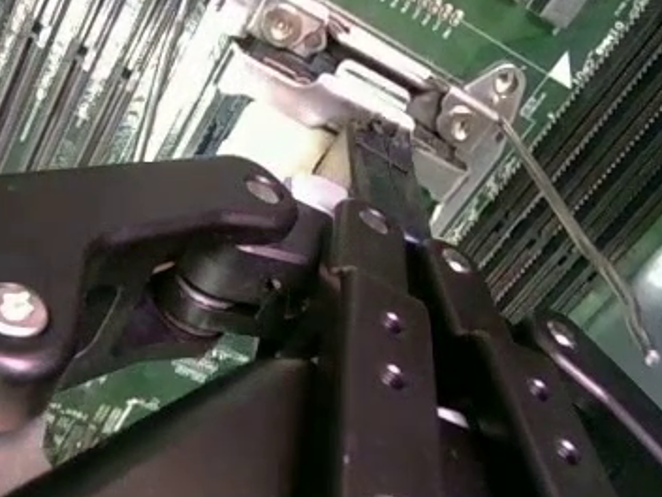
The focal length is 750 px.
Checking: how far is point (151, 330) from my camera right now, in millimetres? approx. 108 millimetres
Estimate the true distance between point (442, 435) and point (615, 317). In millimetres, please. approx. 125 millimetres
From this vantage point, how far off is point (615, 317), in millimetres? approx. 201 millimetres
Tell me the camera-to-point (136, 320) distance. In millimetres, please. approx. 107 millimetres
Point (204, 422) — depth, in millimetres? approx. 75 millimetres
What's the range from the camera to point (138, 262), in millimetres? approx. 96 millimetres
